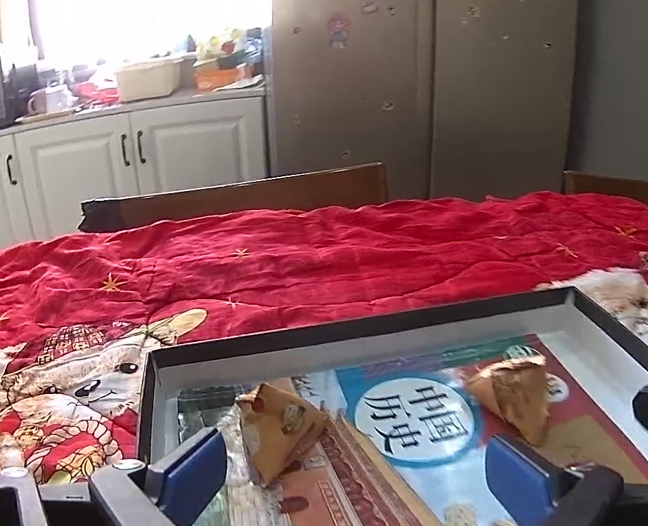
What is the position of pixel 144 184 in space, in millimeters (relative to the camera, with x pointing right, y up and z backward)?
(-631, 283, -1755)

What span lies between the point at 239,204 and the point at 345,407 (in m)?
0.526

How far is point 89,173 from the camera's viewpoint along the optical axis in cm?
170.8

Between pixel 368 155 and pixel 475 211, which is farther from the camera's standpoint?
pixel 368 155

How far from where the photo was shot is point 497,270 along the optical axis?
48.5 centimetres

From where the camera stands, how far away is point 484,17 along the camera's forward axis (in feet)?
4.378

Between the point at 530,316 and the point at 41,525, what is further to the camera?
the point at 530,316

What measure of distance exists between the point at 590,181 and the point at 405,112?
0.744 m

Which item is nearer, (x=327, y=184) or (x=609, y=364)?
(x=609, y=364)

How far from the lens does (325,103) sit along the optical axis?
54.78 inches

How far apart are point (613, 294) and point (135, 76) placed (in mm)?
1723

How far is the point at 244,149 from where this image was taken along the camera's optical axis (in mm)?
1763

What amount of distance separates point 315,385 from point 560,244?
1.174 ft

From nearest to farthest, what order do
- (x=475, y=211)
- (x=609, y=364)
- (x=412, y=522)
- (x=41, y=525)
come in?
(x=41, y=525) → (x=412, y=522) → (x=609, y=364) → (x=475, y=211)

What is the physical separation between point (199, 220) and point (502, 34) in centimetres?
117.6

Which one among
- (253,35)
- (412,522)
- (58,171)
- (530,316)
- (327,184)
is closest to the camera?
(412,522)

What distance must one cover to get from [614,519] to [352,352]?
0.275m

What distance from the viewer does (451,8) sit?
1.313 meters

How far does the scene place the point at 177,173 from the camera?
5.775 feet

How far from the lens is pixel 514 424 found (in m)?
0.284

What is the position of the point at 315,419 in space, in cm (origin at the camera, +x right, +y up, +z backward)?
(-0.6, -8.8, -28.5)

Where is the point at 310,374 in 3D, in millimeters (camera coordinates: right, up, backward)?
(-9, -74, -344)

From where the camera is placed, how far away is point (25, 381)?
0.355m
